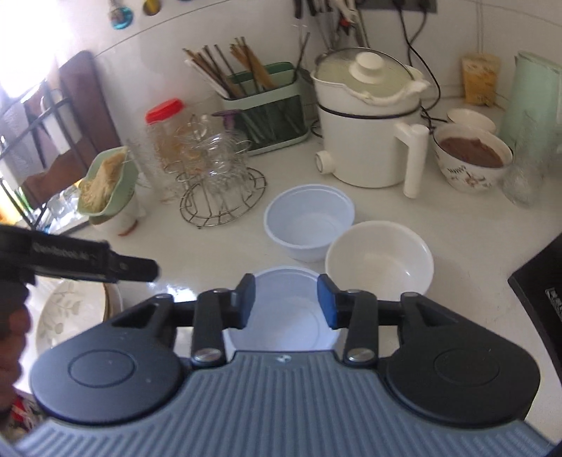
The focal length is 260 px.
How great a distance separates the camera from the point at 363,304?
8.3cm

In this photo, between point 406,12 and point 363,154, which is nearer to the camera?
point 363,154

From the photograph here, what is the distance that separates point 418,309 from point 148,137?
53.4cm

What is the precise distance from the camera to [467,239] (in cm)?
30.1

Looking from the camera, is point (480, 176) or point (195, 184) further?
point (195, 184)

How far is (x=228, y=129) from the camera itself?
455 mm

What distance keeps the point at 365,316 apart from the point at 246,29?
599 millimetres

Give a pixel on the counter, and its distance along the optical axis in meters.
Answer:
(217, 246), 0.382 meters

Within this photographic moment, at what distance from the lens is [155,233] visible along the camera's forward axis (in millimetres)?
433

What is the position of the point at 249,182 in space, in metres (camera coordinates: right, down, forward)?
(-0.068, -0.064, 0.481)

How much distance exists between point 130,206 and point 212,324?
0.441 m

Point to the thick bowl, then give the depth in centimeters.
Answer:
(379,260), 31.0 centimeters

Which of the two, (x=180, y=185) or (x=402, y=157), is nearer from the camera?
(x=402, y=157)

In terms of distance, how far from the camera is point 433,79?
59.4 cm

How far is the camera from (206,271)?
35.1cm

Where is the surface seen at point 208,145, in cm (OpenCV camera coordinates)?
(-11.4, -10.6, 36.6)

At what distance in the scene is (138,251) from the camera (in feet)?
1.343

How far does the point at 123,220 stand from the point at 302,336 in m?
0.371

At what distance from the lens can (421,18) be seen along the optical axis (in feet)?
1.540
